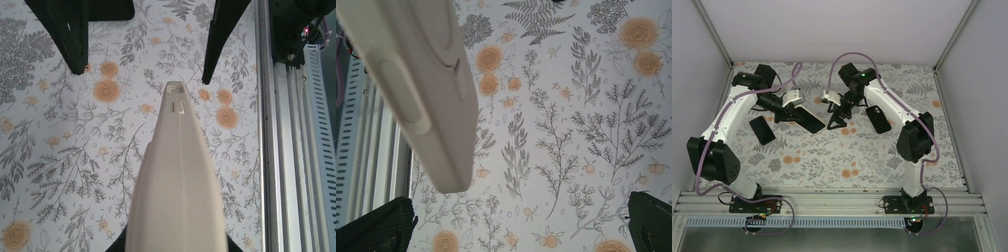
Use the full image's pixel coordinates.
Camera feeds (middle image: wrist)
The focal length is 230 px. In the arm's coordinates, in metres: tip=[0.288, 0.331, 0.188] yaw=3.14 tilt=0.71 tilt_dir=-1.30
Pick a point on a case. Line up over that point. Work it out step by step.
Case: at (415, 78)
Spot straight below the gripper: (559, 191)
Error right in the image ≈ -0.015 m
Error up in the image ≈ 0.037 m
Image right, in the arm's axes = (cos(yaw), sin(yaw)) = (cos(3.14), sin(3.14)) = (-1.000, 0.002)
Image up, in the arm's axes = (-sin(yaw), cos(yaw)) = (-0.002, -1.000)
Move = error right * image right + error up * image up = -0.015 * (-1.000, 0.002) + 0.037 * (-0.002, -1.000) = (0.015, -0.037) m
Goal = tip + move = (0.288, 0.331) + (0.015, -0.037) = (0.303, 0.294) m
Length of the move = sqrt(0.015^2 + (-0.037)^2) = 0.040 m
Lined up before the move (within 0.02 m)? 0.040 >= 0.02, so no
